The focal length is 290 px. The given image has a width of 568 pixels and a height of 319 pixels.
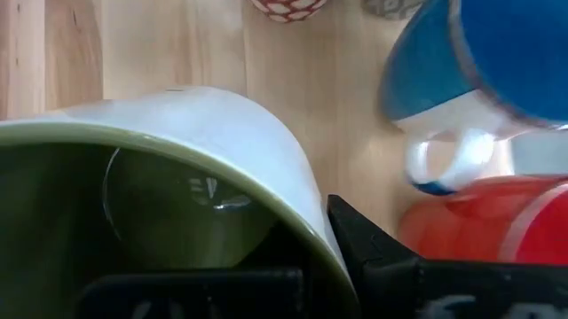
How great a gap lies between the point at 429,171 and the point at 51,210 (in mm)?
222

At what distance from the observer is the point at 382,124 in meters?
0.215

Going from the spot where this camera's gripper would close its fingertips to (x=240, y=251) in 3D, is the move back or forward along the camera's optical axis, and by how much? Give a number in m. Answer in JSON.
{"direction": "forward", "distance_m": 0.030}

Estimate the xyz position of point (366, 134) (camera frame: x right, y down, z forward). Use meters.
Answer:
(0.057, -0.019, 0.212)

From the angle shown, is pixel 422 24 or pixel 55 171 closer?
pixel 55 171

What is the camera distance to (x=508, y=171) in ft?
0.734

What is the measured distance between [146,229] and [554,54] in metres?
0.188

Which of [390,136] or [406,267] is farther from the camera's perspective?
[390,136]

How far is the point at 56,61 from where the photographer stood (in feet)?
0.768

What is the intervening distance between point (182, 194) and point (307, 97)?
0.115 m

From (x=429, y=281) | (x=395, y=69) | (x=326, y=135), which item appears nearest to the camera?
(x=429, y=281)

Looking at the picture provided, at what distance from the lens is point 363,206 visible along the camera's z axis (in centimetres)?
20.8

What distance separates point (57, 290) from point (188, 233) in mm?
52

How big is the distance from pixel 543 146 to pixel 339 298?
0.871 ft

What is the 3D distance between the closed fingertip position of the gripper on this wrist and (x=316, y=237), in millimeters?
48

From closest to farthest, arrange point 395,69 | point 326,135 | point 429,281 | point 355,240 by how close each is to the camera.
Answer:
point 429,281, point 355,240, point 395,69, point 326,135

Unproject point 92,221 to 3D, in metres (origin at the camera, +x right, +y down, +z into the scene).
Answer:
(-0.084, 0.026, 0.122)

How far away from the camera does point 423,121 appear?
156mm

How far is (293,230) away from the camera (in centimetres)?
6.2

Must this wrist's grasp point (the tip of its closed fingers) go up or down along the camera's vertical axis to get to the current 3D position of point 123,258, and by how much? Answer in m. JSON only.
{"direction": "down", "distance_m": 0.026}

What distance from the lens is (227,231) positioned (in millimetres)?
141

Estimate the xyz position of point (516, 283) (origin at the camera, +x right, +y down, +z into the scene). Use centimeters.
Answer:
(2.8, 1.5, 3.6)

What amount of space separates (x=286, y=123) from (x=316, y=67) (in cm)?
4.8

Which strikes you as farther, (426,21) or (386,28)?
(386,28)

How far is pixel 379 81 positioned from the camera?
21.7 cm

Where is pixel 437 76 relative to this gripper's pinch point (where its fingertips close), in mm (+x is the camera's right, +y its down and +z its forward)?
(55, -56, 17)

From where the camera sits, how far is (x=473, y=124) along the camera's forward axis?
129 mm
